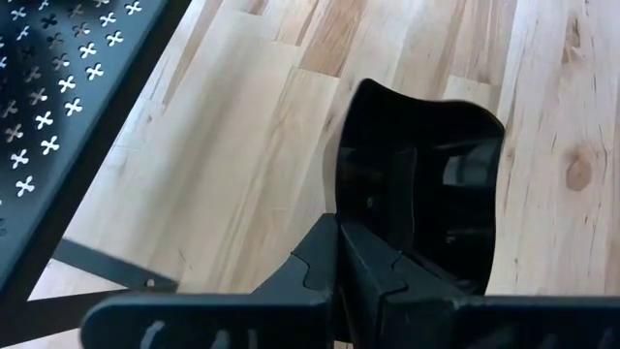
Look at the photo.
1. Between the glossy black mini plate @ [418, 184] and point [345, 22], how far is it?
20.7 cm.
2. Between point [563, 25] and point [185, 301], how far is it?
37.2 cm.
3. Between point [319, 244] and point [325, 47], how far is it?
24.2 cm.
4. Between point [244, 212] and point [64, 285], how far is it?
14.0 cm.
